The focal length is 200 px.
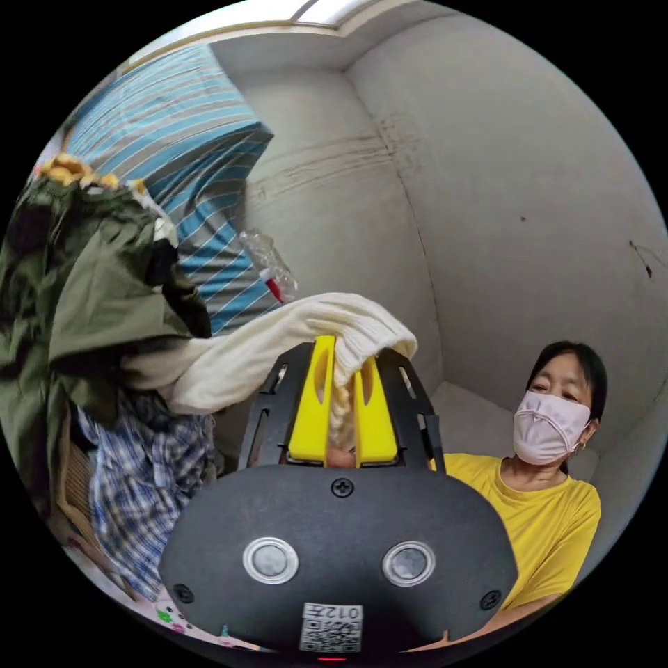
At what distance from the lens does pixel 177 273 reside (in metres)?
0.54
